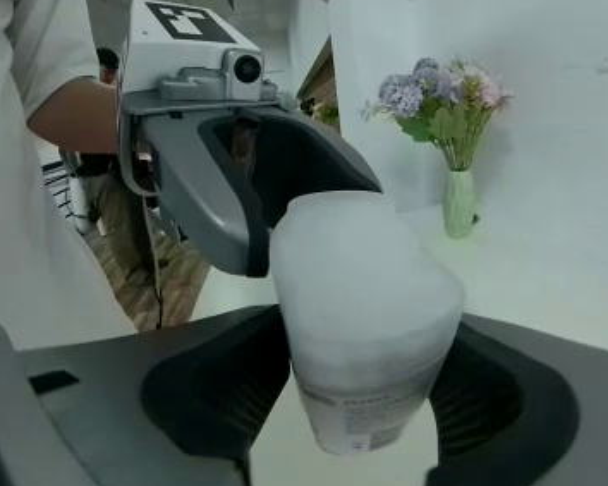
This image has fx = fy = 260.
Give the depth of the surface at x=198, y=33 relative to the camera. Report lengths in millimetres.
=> 128 millimeters
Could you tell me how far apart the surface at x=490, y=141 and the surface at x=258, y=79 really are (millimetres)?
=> 506 millimeters
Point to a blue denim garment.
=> can't see any blue denim garment
